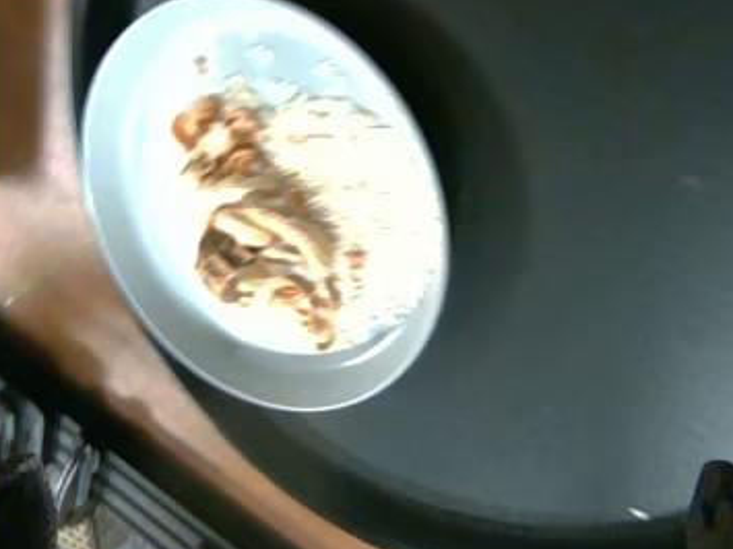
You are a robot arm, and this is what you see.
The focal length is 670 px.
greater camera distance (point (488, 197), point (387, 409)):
Point (387, 409).
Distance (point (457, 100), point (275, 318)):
0.136 m.
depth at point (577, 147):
0.232 m.
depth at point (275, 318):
0.318 m.
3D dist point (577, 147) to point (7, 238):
0.348 m.
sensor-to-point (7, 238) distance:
0.414 m.
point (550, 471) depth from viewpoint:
0.291 m.
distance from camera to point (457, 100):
0.245 m.
